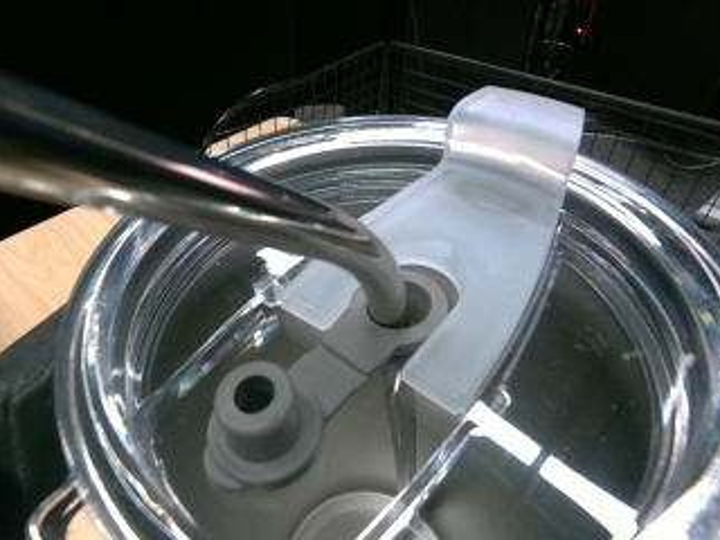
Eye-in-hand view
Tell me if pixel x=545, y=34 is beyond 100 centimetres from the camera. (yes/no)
yes
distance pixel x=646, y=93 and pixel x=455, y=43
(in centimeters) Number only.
64
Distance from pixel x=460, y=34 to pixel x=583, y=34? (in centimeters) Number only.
48
